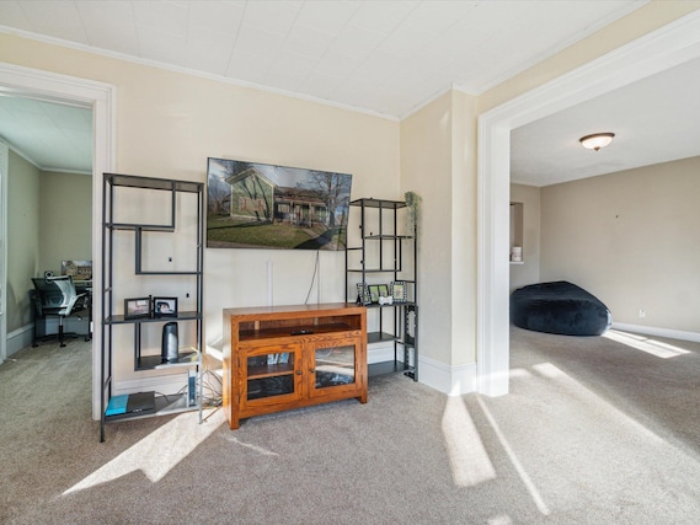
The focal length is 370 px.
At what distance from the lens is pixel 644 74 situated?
2271 mm

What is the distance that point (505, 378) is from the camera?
3.15 m

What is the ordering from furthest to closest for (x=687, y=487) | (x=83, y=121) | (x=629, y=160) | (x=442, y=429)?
(x=629, y=160), (x=83, y=121), (x=442, y=429), (x=687, y=487)

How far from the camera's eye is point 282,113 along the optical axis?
326cm

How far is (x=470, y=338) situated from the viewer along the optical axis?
322cm

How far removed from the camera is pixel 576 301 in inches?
228

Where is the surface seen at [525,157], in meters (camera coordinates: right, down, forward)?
(2.59, -1.54, 5.51)

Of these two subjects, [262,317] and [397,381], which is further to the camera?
[397,381]

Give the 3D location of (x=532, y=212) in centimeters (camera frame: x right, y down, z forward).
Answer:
(362, -101, 744)

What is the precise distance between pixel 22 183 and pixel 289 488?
5.43 m

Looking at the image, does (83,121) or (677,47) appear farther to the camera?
(83,121)

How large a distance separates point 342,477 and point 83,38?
3208 mm

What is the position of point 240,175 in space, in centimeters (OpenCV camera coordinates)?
(-87, -69, 290)

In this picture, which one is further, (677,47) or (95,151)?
(95,151)

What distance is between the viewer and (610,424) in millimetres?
2580

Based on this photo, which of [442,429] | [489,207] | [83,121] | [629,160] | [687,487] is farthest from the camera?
[629,160]

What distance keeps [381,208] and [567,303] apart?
3.86 metres

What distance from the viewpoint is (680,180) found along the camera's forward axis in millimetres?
5587

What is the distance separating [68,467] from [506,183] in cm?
356

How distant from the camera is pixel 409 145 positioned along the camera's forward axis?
3690 mm

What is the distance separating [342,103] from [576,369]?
3575 mm

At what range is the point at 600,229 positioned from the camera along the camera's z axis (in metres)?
6.56

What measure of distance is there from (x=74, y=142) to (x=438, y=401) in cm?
489
